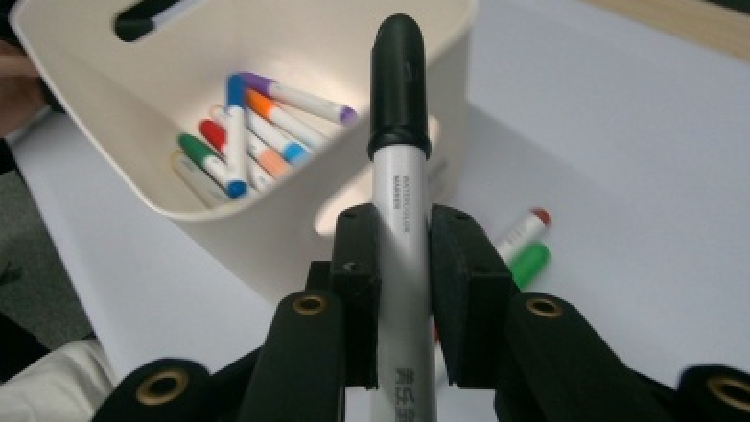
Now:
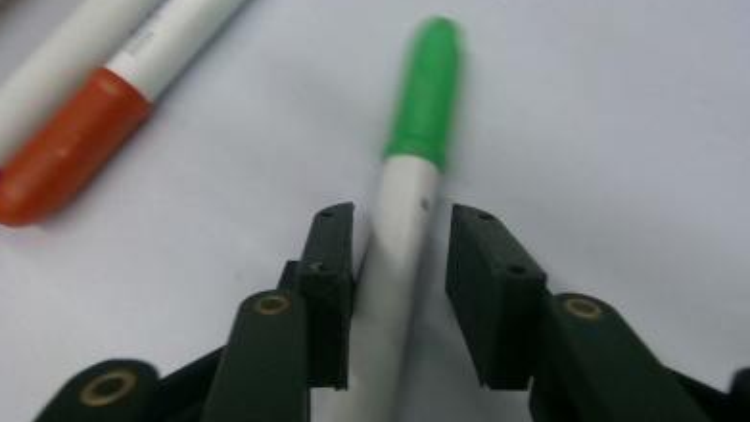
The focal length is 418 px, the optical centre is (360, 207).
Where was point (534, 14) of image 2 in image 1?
[674, 301]
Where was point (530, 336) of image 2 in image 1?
on the gripper
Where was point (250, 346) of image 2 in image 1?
on the gripper
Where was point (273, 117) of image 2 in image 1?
hidden
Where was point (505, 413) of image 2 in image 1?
out of view
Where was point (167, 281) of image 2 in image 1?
[463, 403]
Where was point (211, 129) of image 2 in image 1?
hidden
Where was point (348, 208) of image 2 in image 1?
on the gripper
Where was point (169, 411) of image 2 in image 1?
on the gripper
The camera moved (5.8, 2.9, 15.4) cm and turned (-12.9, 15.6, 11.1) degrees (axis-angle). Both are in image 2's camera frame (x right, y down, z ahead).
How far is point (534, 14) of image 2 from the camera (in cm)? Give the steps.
Same point in image 1: (674, 301)
Lens distortion: small
Without the rotation = (674, 301) rotated by (12.9, -15.6, -11.1) degrees = (523, 156)
Parallax in y = 156 - 14 = 142 px
Pixels from centre = 156 - 207 = -51 px
Depth = (focal length · move down - pixels from centre · move ahead) / parallax = (418 · 2.9 - (-51) · 15.4) / 142 = (1212.2 - (-785.4)) / 142 = 1997.6 / 142 = 14.1 cm
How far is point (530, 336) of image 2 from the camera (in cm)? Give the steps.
Same point in image 1: it moves with the camera, so can't triangulate
Estimated depth ≈ 7.0 cm
